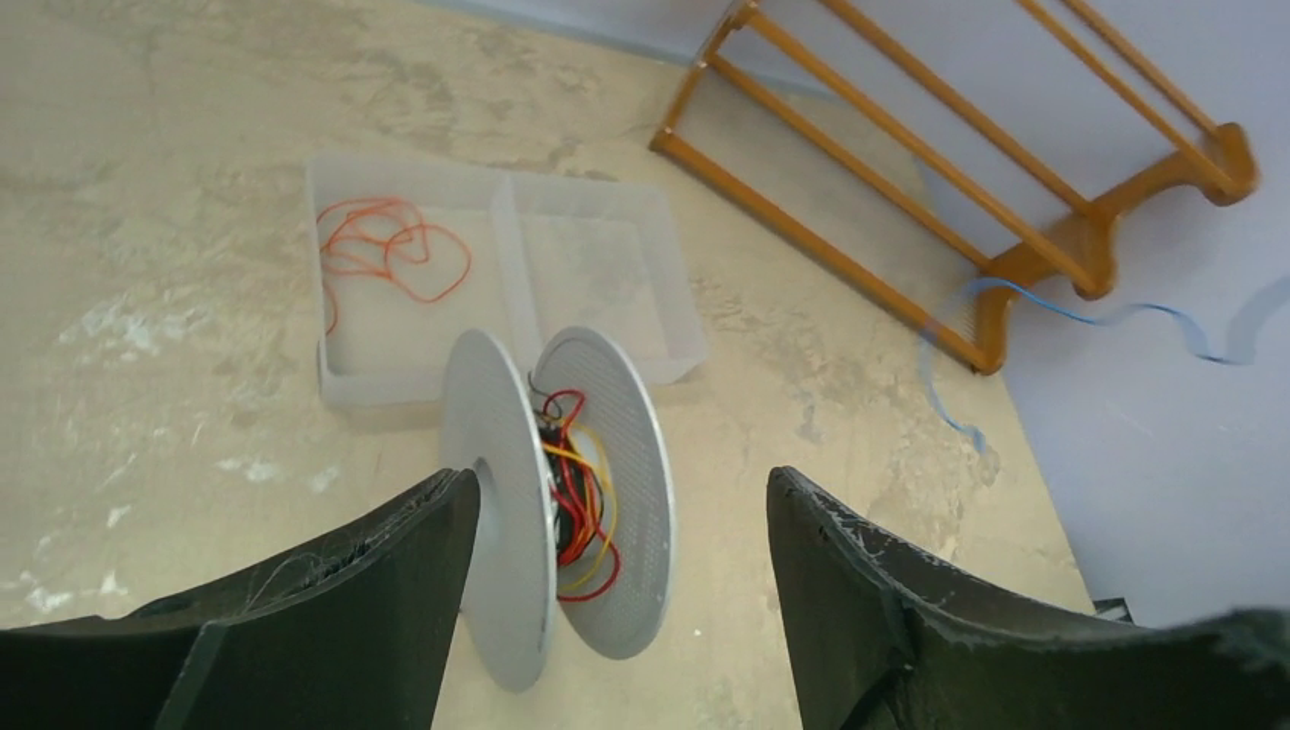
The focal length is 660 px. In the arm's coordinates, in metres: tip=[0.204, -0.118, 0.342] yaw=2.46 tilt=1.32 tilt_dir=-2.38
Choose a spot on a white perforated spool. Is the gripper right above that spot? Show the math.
White perforated spool: pixel (490, 444)
Where the gripper would land: (400, 617)
Gap right in the image ≈ 0.014 m
Gap up in the image ≈ 0.075 m
Image right, in the arm's axes = (cos(yaw), sin(yaw)) = (cos(2.46), sin(2.46)) = (-0.777, 0.630)
Image up, in the arm's axes = (-sin(yaw), cos(yaw)) = (-0.630, -0.777)
Move = gap right × image right + gap up × image up = 0.014 × (-0.777, 0.630) + 0.075 × (-0.630, -0.777) = (-0.058, -0.049) m
New position = tip + move = (0.204, -0.118) + (-0.058, -0.049) = (0.146, -0.167) m
Distance to move = √((-0.058)² + (-0.049)²) = 0.076 m
Lined up (within 0.02 m)? 0.076 ≥ 0.02, so no
